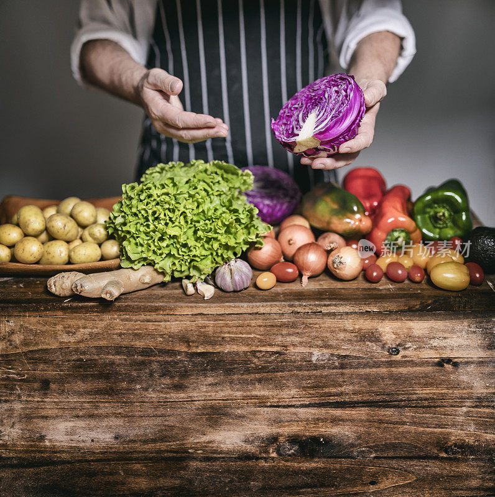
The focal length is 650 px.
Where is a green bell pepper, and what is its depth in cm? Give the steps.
Location: (443, 212)
Edges: (423, 238), (463, 187)
Size in the image = √((463 − 423)² + (238 − 187)²) = 65 px
Real size ≈ 11.2 cm
Distance from the camera = focal length × real size / size in the image = 650 × 11.2 / 65 = 112.0 cm
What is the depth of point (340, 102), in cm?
92.3
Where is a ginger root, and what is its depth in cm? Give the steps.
Location: (104, 282)
Edges: (48, 287), (162, 278)
Size in the image = √((162 − 48)² + (287 − 278)²) = 114 px
Real size ≈ 17.4 cm
Distance from the camera = focal length × real size / size in the image = 650 × 17.4 / 114 = 99.2 cm
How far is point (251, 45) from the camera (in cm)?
125.5
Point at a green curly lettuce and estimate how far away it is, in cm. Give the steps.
Location: (185, 218)
Edges: (109, 232), (254, 206)
Size in the image = √((254 − 109)² + (232 − 206)²) = 147 px
Real size ≈ 22.4 cm
Distance from the camera = focal length × real size / size in the image = 650 × 22.4 / 147 = 99.0 cm
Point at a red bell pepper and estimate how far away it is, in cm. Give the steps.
Location: (393, 221)
Edges: (383, 253), (401, 184)
Size in the image = √((401 − 383)² + (253 − 184)²) = 71 px
Real size ≈ 12.0 cm
Distance from the camera = focal length × real size / size in the image = 650 × 12.0 / 71 = 109.9 cm
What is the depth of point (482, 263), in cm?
103.8
